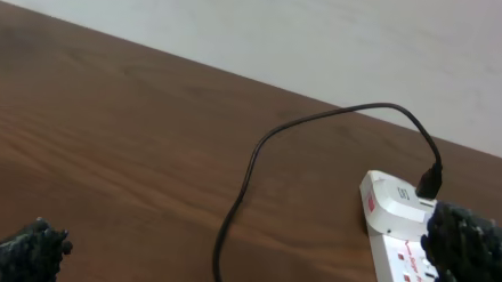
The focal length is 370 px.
Operator: Relative to my fingertips, how far to the side is the white adapter at column 397, row 211? Answer in mm.
Robot: 142mm right
Operator: if the hand moves 300mm straight ahead, does it still fall short of the white adapter at column 397, row 211
Robot: nope
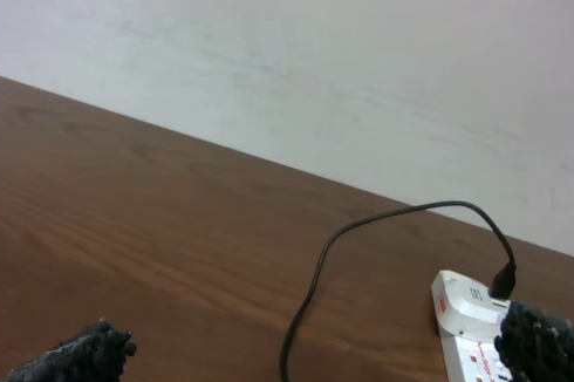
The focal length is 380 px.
Operator: Relative to my fingertips, how far to the side is the white adapter? Answer in mm.
Robot: 142mm right
Operator: if the hand moves 80mm straight ahead, does it still fall short of the white adapter
Robot: yep
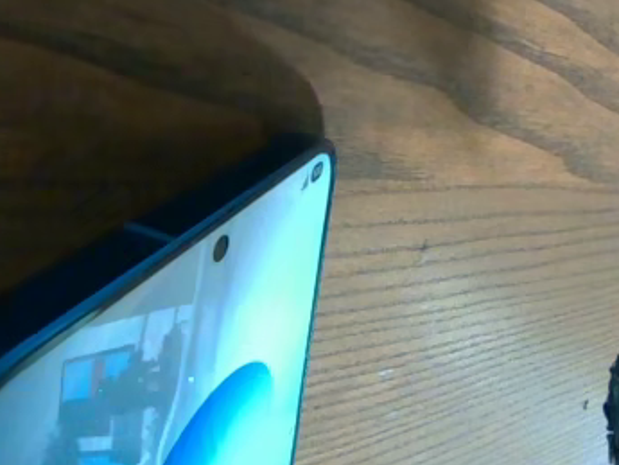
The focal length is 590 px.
Operator: Relative to my fingertips, how far to the side is the phone? Answer in mm.
Robot: 27mm left
